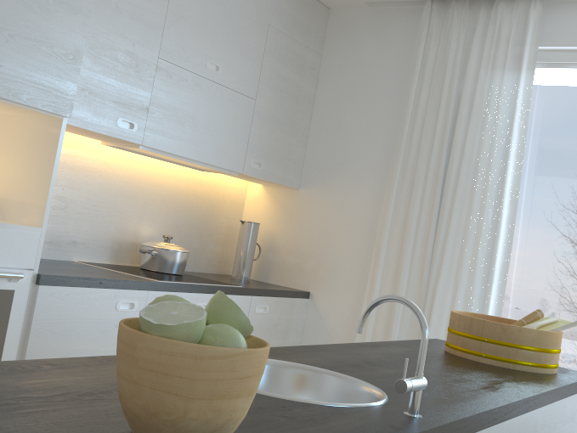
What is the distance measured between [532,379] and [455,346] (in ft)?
1.07

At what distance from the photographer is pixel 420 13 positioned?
14.2 ft

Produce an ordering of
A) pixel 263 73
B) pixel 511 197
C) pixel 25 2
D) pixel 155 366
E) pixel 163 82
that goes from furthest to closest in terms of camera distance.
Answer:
pixel 263 73 > pixel 511 197 > pixel 163 82 > pixel 25 2 > pixel 155 366

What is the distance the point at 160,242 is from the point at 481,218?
1683mm

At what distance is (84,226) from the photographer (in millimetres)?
3744

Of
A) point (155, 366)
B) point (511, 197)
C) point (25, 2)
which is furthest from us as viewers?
point (511, 197)

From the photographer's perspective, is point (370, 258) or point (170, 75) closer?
point (170, 75)

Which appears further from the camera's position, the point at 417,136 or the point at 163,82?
the point at 417,136

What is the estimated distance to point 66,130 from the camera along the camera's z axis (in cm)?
336

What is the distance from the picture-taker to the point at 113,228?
12.8ft

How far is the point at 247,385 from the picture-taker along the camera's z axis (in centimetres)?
97

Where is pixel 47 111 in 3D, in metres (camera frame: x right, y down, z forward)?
(-0.89, -0.39, 2.77)

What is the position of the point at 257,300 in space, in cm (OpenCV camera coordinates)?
(-16, 45, 405)

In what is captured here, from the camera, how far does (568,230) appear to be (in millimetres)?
3856

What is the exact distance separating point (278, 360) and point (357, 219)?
2680 millimetres

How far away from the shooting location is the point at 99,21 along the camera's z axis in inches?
124

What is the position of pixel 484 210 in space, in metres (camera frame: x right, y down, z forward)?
(1.02, -0.03, 3.90)

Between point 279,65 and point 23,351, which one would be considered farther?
point 279,65

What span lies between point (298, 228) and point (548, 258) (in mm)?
1470

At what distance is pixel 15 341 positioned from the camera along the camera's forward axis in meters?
2.79

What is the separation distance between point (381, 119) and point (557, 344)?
7.12 feet

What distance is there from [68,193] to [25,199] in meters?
0.74

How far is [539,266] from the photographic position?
3.91 metres
